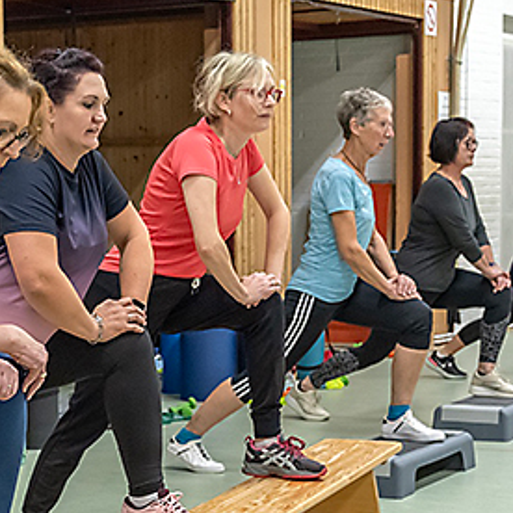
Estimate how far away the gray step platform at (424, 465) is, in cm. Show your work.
Endpoints: (376, 482), (473, 440)
Real size ≈ 42.1 cm
Size in the image = √((473 − 376)² + (482 − 440)²) = 106 px
Focal length ≈ 1370 px
Distance from the camera = focal length × real size ÷ size in the image = 1370 × 42.1 ÷ 106 = 544.1 cm
